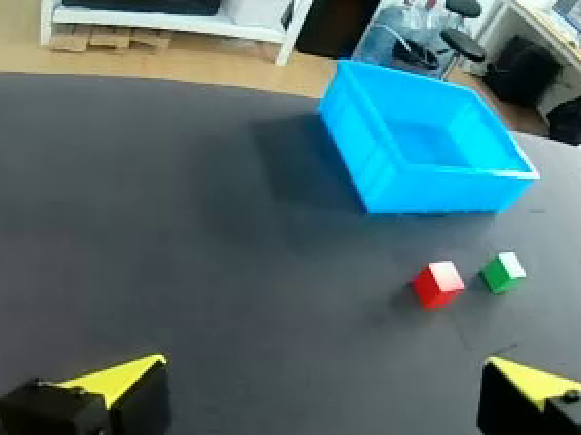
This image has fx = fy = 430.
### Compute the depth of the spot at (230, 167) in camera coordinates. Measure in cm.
Approx. 39.0 cm

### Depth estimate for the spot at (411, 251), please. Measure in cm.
Approx. 40.0 cm

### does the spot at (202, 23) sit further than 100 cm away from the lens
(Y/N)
Y

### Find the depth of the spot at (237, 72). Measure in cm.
Approx. 179.4 cm

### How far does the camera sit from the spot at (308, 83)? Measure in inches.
Approx. 76.7 in

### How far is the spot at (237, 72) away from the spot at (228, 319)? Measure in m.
Approx. 1.664 m

